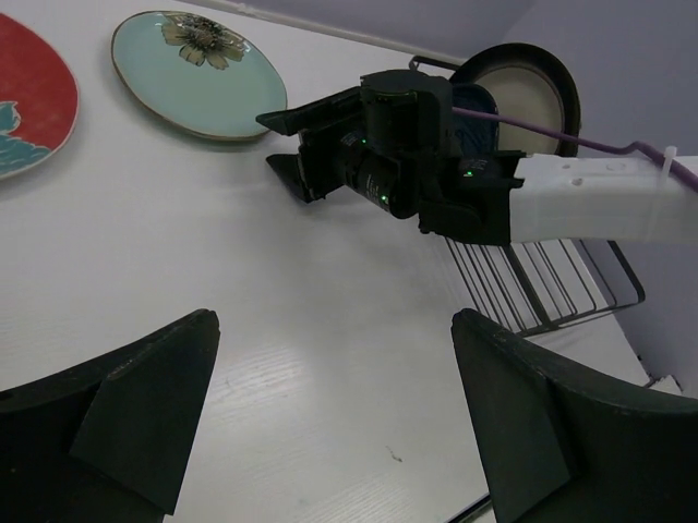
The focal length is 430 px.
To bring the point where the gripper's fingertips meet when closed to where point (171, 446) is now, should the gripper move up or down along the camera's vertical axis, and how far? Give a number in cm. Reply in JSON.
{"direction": "down", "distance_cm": 3.1}

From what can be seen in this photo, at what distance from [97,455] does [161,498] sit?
35 millimetres

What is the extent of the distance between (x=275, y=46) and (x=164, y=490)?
0.641 m

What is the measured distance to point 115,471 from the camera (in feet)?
0.280

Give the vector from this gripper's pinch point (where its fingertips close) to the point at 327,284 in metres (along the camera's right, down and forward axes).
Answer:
(-0.021, 0.003, 0.319)

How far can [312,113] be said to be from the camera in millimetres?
421

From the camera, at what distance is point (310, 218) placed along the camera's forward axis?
0.500 meters

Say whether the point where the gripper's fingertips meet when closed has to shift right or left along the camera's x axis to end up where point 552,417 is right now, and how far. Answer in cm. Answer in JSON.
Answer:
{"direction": "right", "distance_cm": 4.3}

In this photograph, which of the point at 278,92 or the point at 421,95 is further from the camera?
the point at 278,92

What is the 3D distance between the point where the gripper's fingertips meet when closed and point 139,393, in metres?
0.070

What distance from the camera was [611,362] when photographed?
67.0 centimetres

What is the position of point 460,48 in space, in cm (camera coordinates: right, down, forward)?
(23.0, -46.6, 89.8)

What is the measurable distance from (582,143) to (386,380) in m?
0.340

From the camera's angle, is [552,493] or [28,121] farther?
[28,121]

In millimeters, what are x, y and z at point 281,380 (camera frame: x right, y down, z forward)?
(-65, 105, 395)

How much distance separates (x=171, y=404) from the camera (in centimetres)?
11.1

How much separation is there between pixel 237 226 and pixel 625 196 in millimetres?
348

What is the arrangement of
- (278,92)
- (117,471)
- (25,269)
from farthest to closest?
(278,92), (25,269), (117,471)

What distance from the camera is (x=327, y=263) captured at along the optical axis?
48.2 cm

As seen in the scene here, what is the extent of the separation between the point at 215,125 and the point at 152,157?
84mm

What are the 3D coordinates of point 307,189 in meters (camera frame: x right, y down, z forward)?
(-0.049, -0.085, 0.460)

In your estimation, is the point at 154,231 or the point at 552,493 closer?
the point at 552,493

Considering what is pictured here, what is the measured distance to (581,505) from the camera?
0.072 m

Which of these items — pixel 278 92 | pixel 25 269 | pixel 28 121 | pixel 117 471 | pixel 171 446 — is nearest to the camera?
pixel 117 471

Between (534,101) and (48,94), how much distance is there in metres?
0.521

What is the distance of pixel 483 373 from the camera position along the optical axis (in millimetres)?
119

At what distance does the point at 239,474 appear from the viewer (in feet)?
1.123
